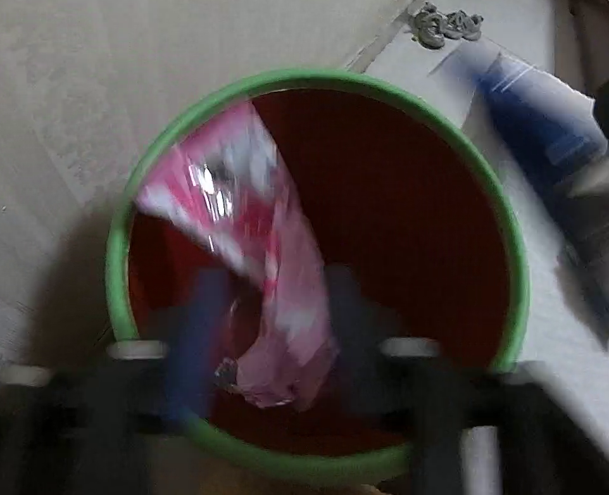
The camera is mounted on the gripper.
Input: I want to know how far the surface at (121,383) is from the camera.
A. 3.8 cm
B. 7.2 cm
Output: B
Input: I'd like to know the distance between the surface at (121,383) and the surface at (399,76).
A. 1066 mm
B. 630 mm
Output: A
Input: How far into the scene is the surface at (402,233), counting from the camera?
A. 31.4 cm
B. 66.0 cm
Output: A
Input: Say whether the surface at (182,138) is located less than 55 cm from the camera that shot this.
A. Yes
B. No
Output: A
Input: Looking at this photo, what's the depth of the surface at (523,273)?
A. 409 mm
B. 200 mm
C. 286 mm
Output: B
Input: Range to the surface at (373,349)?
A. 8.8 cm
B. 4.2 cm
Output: A
